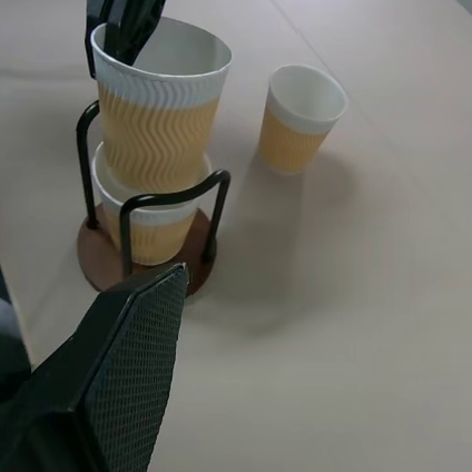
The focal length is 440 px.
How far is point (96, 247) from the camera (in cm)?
32.7
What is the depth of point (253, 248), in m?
0.38
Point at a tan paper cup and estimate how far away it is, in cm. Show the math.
Location: (158, 102)
Edge pixels: (101, 112), (219, 99)
Size in the image = sqrt((219 - 101)^2 + (112 - 99)^2) = 119 px
Physical size ≈ 6.1 cm
Depth = focal length * physical size / size in the image = 440 * 6.1 / 119 = 22.6 cm
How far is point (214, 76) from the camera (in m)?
0.21
